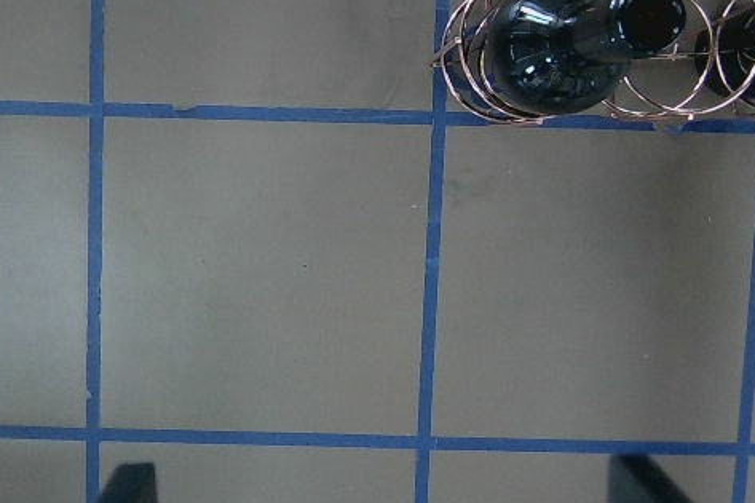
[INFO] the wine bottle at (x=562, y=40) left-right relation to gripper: right
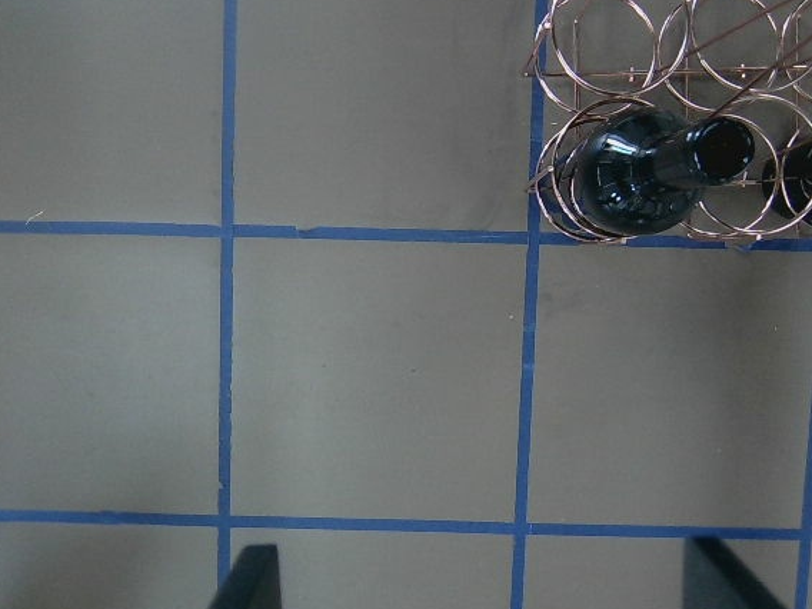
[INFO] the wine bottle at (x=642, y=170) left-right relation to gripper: right
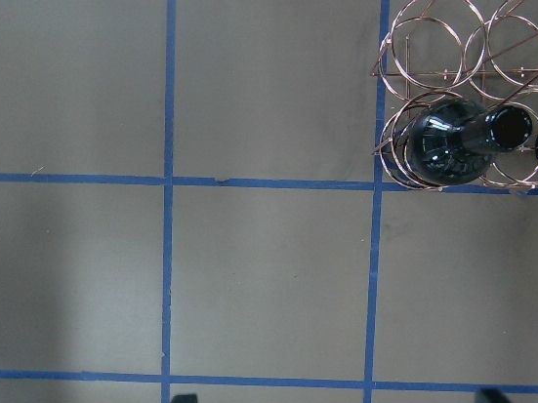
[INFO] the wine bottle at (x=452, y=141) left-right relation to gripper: right
